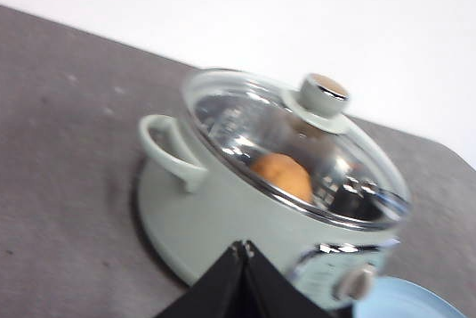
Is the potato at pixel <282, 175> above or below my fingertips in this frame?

Above.

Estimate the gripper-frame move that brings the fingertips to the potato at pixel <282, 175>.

Right 3.7cm; down 6.1cm; forward 23.4cm.

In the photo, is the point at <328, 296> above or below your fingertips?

Below.

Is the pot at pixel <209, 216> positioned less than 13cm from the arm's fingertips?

No.

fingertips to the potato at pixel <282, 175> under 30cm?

Yes.

